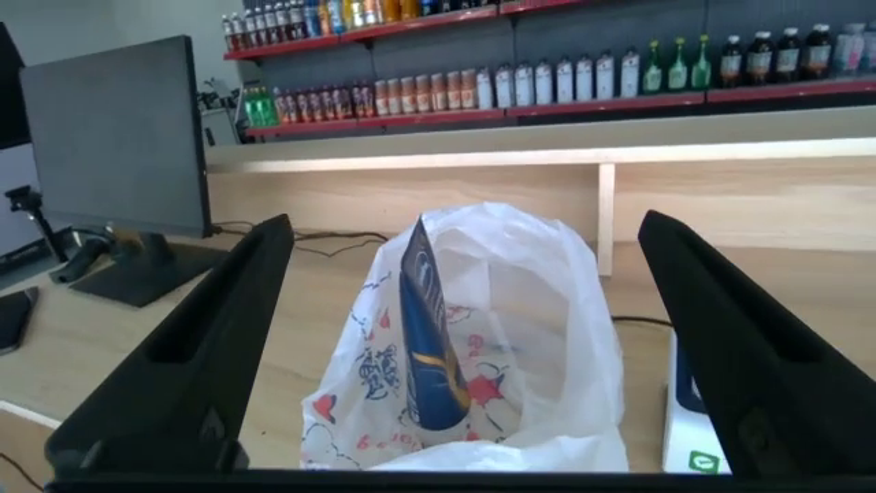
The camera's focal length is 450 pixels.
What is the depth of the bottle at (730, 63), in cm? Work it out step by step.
Real size ≈ 20.0 cm
Edges: (729, 88), (733, 36)
Size in pixels = sqrt((733 - 729)^2 + (88 - 36)^2) = 52 px
Distance = focal length * real size / size in pixels = 450 * 20.0 / 52 = 173.1 cm
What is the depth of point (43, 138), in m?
0.813
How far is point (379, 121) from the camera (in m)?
2.425
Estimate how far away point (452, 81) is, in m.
2.236
